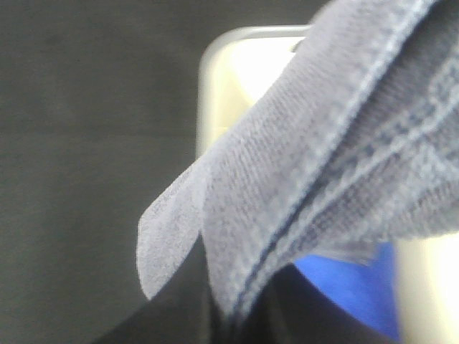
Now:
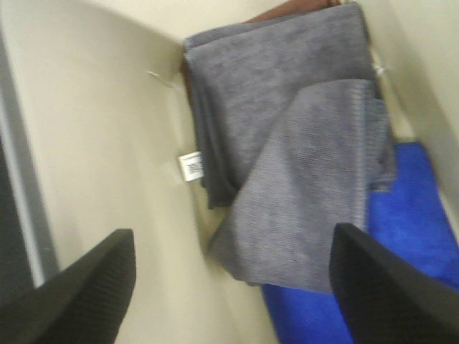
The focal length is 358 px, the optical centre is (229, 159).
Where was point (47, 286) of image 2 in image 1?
on the gripper
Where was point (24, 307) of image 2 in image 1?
on the gripper
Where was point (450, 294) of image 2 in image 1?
on the gripper
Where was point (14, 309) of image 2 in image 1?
on the gripper
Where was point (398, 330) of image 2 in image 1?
on the gripper
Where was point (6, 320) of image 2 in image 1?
on the gripper
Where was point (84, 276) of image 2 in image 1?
on the gripper
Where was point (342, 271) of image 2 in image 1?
on the gripper
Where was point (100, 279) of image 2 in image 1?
on the gripper
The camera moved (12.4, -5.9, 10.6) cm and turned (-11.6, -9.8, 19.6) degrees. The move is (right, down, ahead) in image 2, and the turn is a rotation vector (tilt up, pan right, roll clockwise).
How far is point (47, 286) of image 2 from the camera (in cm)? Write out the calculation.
Match in image 1: it moves with the camera, so can't triangulate
Estimated depth: about 8.2 cm
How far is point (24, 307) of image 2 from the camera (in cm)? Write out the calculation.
Match in image 1: it moves with the camera, so can't triangulate
Estimated depth: about 7.3 cm
